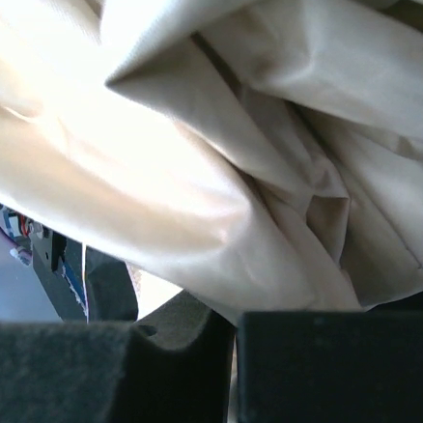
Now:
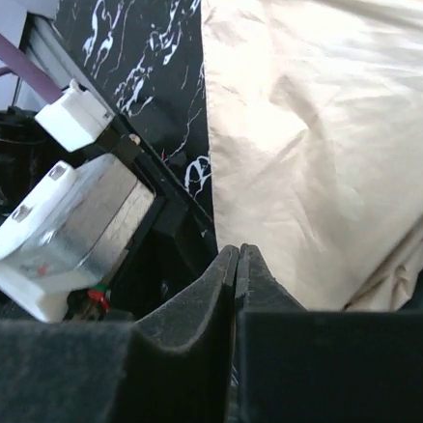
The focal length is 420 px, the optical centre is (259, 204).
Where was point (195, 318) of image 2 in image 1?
on the gripper
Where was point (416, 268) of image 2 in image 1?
hidden
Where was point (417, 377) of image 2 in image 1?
on the gripper
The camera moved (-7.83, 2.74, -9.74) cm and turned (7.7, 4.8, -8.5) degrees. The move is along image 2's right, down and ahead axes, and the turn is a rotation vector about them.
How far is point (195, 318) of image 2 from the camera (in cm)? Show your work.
Match in image 1: it moves with the camera, so can't triangulate
Estimated depth ≈ 8.1 cm
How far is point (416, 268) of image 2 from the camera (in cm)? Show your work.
Match in image 1: hidden, so can't triangulate
Estimated depth ≈ 21.0 cm
